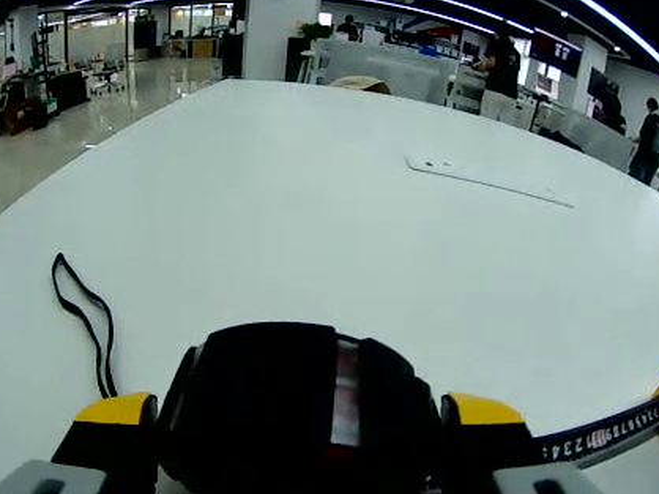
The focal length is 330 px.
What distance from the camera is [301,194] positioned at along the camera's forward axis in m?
0.318

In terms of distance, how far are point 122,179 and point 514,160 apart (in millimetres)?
655

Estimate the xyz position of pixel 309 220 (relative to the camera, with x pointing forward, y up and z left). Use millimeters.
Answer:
(283, 23, 17)

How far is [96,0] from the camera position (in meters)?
3.514

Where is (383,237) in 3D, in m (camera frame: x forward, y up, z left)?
(0.276, 0.008, -0.045)

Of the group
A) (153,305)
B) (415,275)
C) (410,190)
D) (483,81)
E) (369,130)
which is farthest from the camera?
(483,81)

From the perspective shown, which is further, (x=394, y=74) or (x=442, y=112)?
(x=394, y=74)

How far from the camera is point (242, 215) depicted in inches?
10.85

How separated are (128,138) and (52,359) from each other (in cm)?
38.8

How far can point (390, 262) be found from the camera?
25.0cm

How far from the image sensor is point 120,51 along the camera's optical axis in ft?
13.870

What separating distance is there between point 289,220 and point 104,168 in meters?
0.248

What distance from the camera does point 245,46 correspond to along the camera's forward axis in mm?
4498

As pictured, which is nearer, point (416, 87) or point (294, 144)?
point (294, 144)

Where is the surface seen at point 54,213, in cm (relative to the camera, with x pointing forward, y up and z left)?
(24.1, 3.3, 26.5)

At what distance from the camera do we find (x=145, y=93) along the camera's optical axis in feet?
12.261

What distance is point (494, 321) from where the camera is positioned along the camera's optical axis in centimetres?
21.1

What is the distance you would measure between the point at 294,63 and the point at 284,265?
4.793m

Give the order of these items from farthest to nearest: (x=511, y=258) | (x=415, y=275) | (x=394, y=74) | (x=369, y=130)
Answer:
1. (x=394, y=74)
2. (x=369, y=130)
3. (x=511, y=258)
4. (x=415, y=275)

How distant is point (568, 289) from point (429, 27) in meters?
6.340

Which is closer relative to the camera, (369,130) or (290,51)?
(369,130)

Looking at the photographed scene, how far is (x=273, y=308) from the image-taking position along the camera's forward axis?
19.7 centimetres

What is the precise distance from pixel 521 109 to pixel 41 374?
3.764 m
